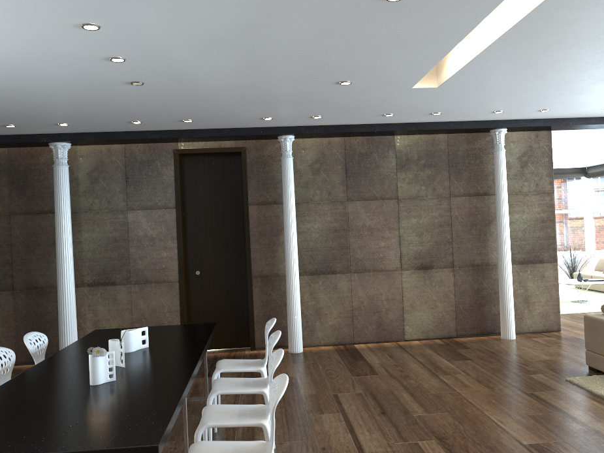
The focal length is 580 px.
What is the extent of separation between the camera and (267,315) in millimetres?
7978

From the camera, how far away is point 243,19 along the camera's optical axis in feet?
12.3

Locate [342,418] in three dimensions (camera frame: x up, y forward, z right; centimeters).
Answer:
(-164, 495, 35)

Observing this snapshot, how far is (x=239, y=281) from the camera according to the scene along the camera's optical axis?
26.9 ft

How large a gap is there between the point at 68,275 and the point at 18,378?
3.85 m

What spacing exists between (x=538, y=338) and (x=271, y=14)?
242 inches

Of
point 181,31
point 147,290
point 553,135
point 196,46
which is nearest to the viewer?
point 181,31

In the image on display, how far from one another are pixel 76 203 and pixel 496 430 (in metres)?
5.94

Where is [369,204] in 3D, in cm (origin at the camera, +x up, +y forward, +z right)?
(31, 810, 94)

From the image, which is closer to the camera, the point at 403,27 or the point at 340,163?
the point at 403,27

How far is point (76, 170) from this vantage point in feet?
25.6

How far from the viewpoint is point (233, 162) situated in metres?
8.20

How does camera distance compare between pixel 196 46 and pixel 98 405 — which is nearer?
pixel 98 405

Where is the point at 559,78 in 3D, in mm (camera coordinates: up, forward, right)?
(1452, 5659, 2532)

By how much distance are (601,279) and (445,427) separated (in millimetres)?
7889

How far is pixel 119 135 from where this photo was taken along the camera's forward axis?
7.44 metres

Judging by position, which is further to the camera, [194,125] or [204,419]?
[194,125]

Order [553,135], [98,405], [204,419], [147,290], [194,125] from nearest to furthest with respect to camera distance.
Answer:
[98,405] < [204,419] < [194,125] < [147,290] < [553,135]

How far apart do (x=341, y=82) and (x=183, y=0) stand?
7.50ft

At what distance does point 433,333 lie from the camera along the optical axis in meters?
8.15

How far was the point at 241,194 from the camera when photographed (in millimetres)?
8209

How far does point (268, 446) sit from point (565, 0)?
10.7 ft

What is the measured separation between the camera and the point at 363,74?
521 centimetres
